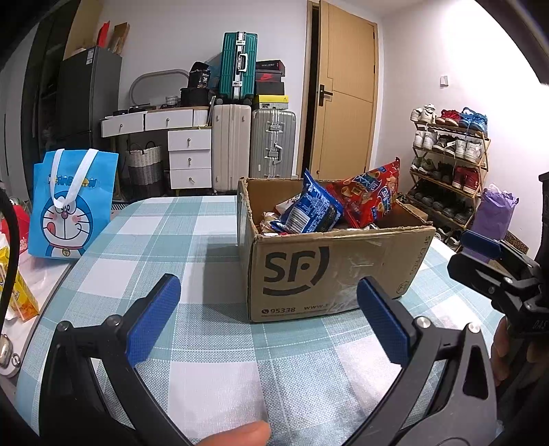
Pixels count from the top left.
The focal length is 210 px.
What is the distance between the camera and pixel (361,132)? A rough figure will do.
roughly 2.59 metres
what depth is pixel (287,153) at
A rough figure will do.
roughly 2.07 metres
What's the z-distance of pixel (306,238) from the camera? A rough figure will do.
roughly 0.19 metres
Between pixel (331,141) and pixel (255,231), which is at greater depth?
pixel (331,141)
